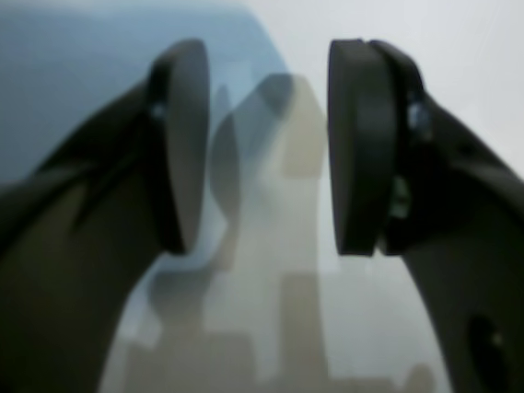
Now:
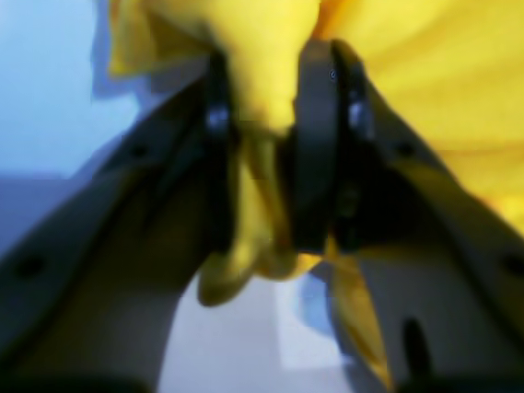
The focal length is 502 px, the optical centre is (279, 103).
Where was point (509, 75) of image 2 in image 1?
out of view
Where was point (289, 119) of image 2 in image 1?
moved
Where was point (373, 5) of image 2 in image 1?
out of view
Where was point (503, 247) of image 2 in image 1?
on the gripper
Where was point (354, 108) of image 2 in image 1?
on the gripper
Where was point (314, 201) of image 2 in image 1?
on the gripper
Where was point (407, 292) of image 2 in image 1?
on the gripper
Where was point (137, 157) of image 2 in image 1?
on the gripper
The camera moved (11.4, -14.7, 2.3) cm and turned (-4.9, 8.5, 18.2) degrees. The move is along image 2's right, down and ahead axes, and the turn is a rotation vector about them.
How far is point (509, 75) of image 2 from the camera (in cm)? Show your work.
Match in image 1: out of view, so can't triangulate
Estimated depth ≈ 13.2 cm
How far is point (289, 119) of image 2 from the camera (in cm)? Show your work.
Match in image 1: it moved, so can't triangulate
Estimated depth ≈ 9.5 cm
